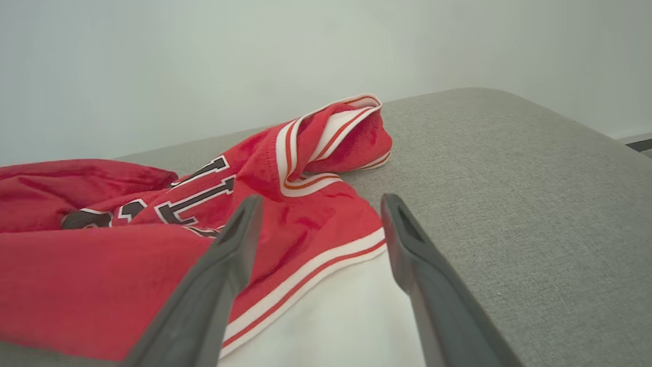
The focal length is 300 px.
the point at column 313, row 150-to-point at column 32, row 109 depth gap ... 33.1 cm
point-to-point distance the point at column 307, row 72–the point at column 141, row 276 ... 48.9 cm
Euclidean distance the point at column 130, row 310 to the point at column 247, row 214 ... 12.8 cm
real distance the point at column 535, row 46 to the point at column 313, row 150 ... 61.6 cm
